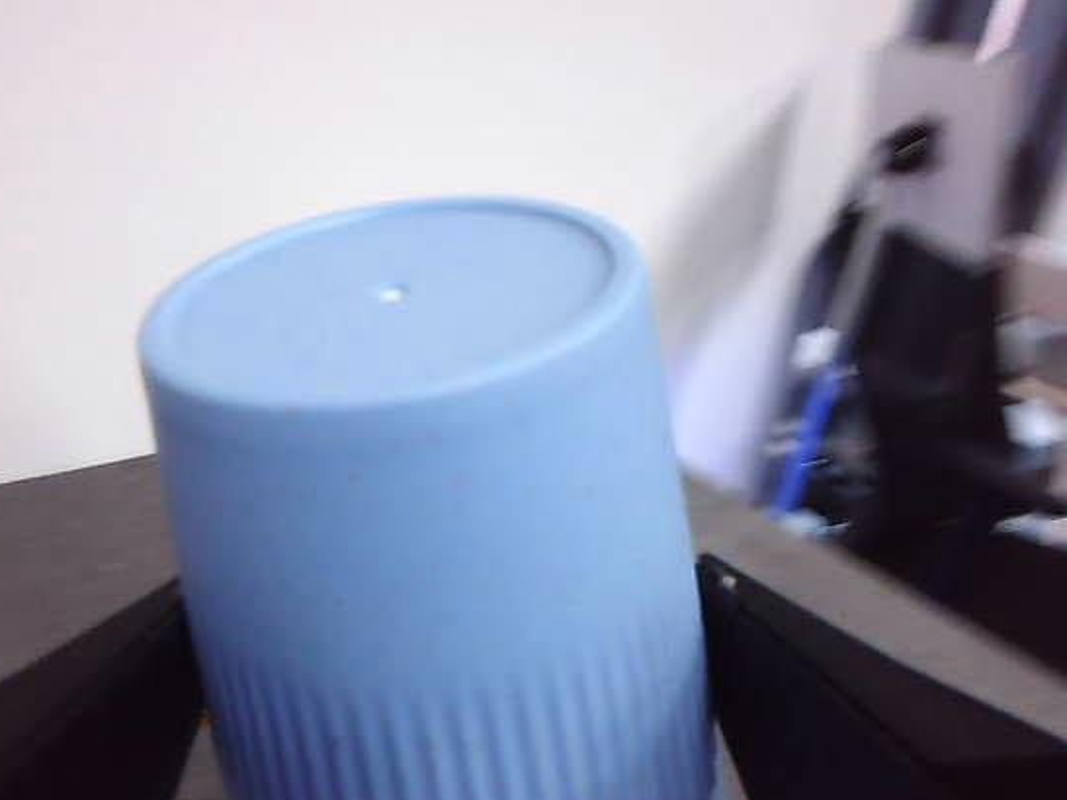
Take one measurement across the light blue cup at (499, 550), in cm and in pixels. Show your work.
True size: about 5.9 cm
Endpoints: (186, 605), (686, 518)
Apparent size = sqrt((686 - 186)^2 + (605 - 518)^2) = 508 px
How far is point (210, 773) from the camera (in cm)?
50.7
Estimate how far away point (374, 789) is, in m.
0.092
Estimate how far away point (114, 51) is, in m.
0.607
